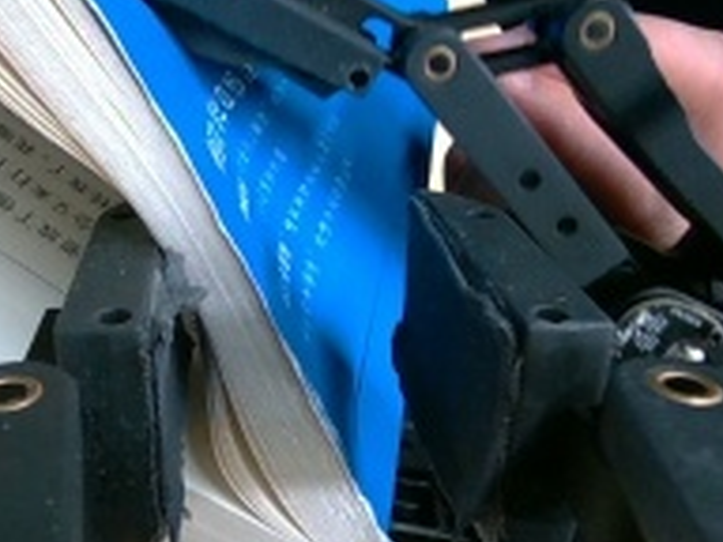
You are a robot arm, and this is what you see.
Tell me the distance from the viewpoint to the point at (634, 389).
=> ~7.2 cm
Quick one: depth of the point at (299, 476)?
=> ~9.7 cm
Is the camera more than 13 cm away from the point at (600, 382)? Answer yes or no.
=> no
Tell me how far it is between the point at (186, 314) and the point at (114, 156).
=> ~1.9 cm
How much distance separates the camera from the point at (186, 314)?
=> ~9.1 cm
What's the depth of the point at (114, 156) in this frame?
=> ~8.6 cm
